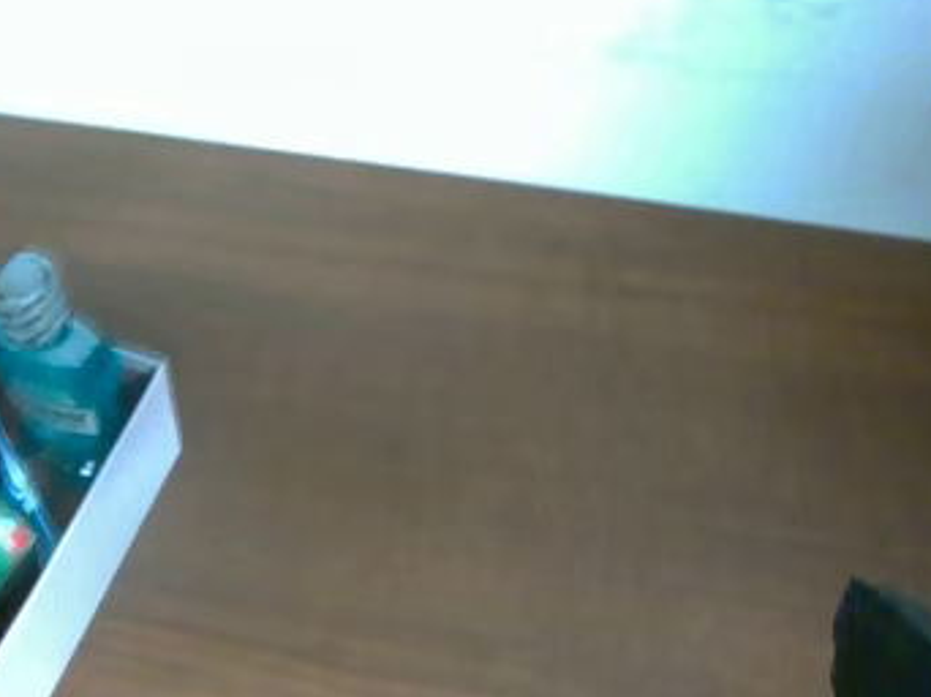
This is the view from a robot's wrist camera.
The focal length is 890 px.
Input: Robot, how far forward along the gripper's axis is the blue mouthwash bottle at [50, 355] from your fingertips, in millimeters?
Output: Approximately 308 millimeters.
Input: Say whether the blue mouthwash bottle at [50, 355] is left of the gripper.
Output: Yes.
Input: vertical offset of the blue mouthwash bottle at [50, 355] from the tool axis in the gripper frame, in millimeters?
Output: 124 millimeters down.
